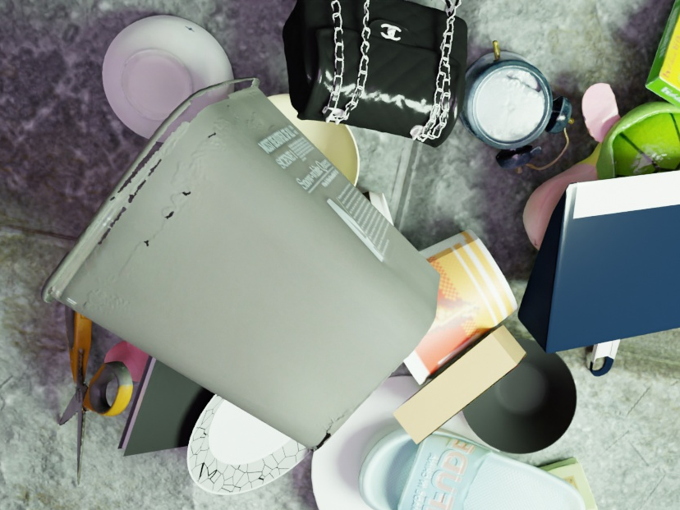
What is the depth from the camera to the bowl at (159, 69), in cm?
67.4
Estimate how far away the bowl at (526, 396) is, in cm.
82.1
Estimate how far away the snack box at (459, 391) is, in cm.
76.0
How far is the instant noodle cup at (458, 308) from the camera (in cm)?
75.1
